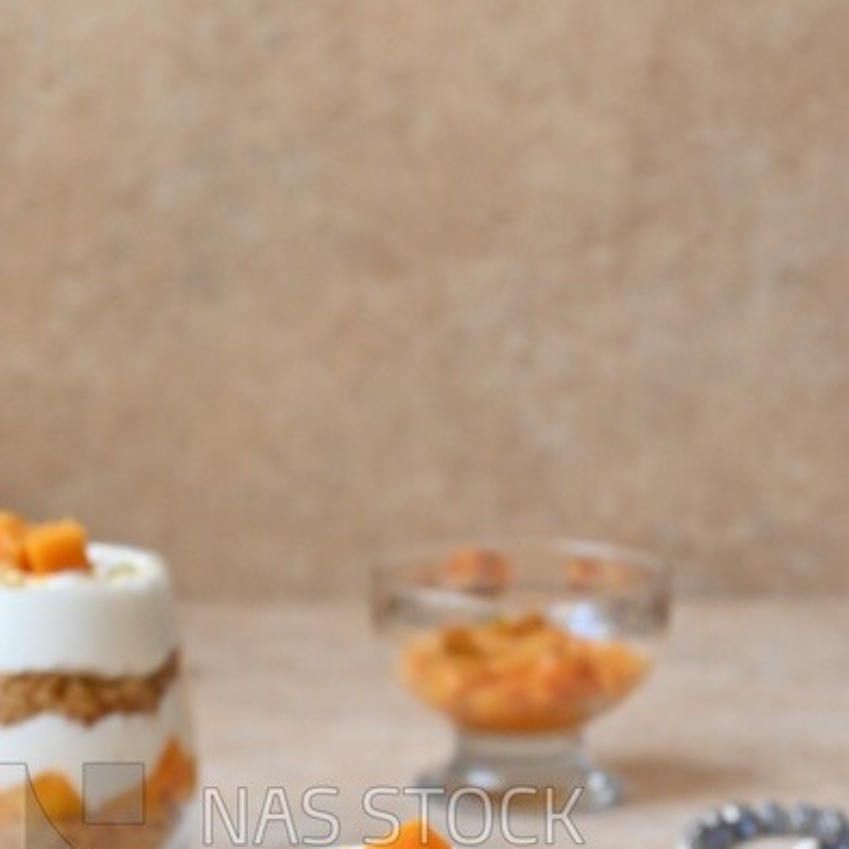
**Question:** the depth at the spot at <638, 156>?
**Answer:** 157.3 centimetres

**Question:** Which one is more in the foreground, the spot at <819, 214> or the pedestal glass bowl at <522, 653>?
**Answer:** the pedestal glass bowl at <522, 653>

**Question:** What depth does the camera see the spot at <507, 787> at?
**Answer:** 119.7 centimetres

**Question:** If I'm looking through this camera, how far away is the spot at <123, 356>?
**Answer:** 161.2 centimetres

